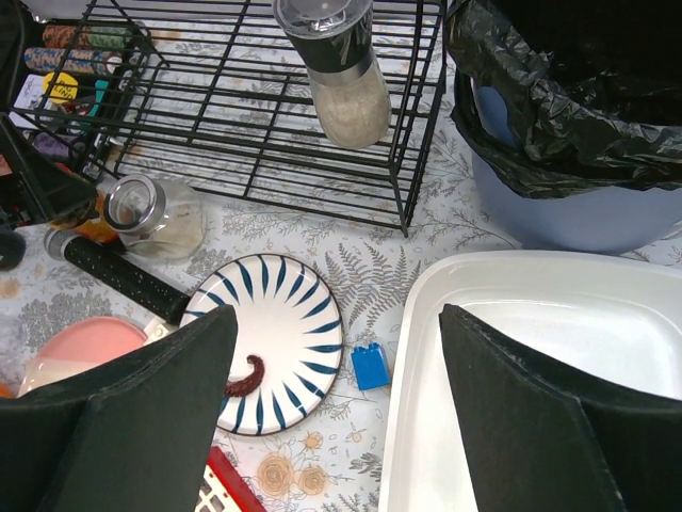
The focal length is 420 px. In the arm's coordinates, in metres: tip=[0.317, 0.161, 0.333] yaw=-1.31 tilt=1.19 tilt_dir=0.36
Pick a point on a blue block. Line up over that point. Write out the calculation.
Blue block: at (370, 363)
Spot straight below the gripper: (403, 362)
Error right in the picture ≈ -0.038 m
Error up in the picture ≈ 0.003 m
Picture right, in the arm's axes = (cos(yaw), sin(yaw)) = (cos(-1.31), sin(-1.31)) = (0.258, -0.966)
Picture up, in the arm's axes = (-sin(yaw), cos(yaw)) = (0.966, 0.258)
Move = error right × picture right + error up × picture up = -0.038 × (0.258, -0.966) + 0.003 × (0.966, 0.258) = (-0.007, 0.037) m
New position = tip + move = (0.317, 0.161) + (-0.007, 0.037) = (0.310, 0.198) m
Distance to move = √((-0.007)² + 0.037²) = 0.038 m
Lined up before moving (within 0.02 m)? 0.038 ≥ 0.02, so no
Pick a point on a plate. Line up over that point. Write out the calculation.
Plate: at (285, 306)
Spot straight below the gripper: (403, 362)
Error right in the picture ≈ -0.140 m
Error up in the picture ≈ 0.069 m
Picture right, in the arm's axes = (cos(yaw), sin(yaw)) = (cos(-1.31), sin(-1.31)) = (0.258, -0.966)
Picture up, in the arm's axes = (-sin(yaw), cos(yaw)) = (0.966, 0.258)
Move = error right × picture right + error up × picture up = -0.140 × (0.258, -0.966) + 0.069 × (0.966, 0.258) = (0.031, 0.153) m
New position = tip + move = (0.317, 0.161) + (0.031, 0.153) = (0.348, 0.314) m
Distance to move = √(0.031² + 0.153²) = 0.156 m
Lined up before moving (within 0.02 m)? 0.156 ≥ 0.02, so no
